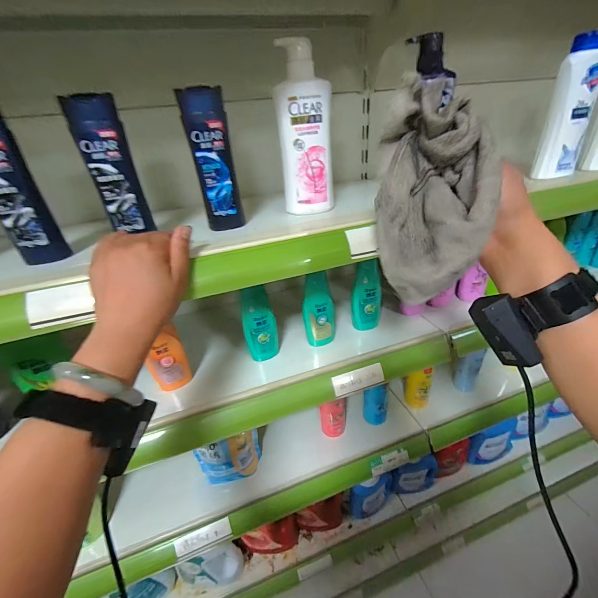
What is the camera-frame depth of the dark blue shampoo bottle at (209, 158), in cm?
39.7
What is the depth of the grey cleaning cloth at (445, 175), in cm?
27.4
